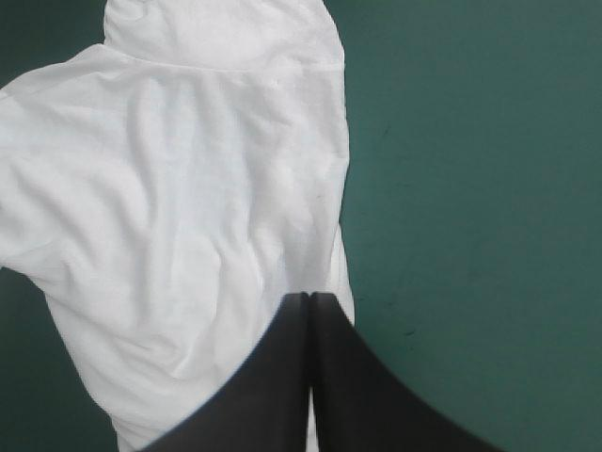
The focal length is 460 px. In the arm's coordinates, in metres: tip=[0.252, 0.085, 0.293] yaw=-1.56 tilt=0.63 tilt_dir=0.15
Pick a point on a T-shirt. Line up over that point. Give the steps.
T-shirt: pixel (180, 208)
Spot straight below the gripper: (328, 328)
Error right in the image: about -0.110 m
Error up in the image: about 0.084 m
Image right, in the arm's axes = (cos(yaw), sin(yaw)) = (cos(-1.56), sin(-1.56)) = (0.011, -1.000)
Image up, in the arm's axes = (-sin(yaw), cos(yaw)) = (1.000, 0.011)
Move = error right * image right + error up * image up = -0.110 * (0.011, -1.000) + 0.084 * (1.000, 0.011) = (0.083, 0.111) m
Target = tip + move = (0.252, 0.085) + (0.083, 0.111) = (0.335, 0.196) m
Distance to move = sqrt(0.083^2 + 0.111^2) = 0.139 m
Lined up before the move (within 0.02 m)? 0.139 >= 0.02, so no
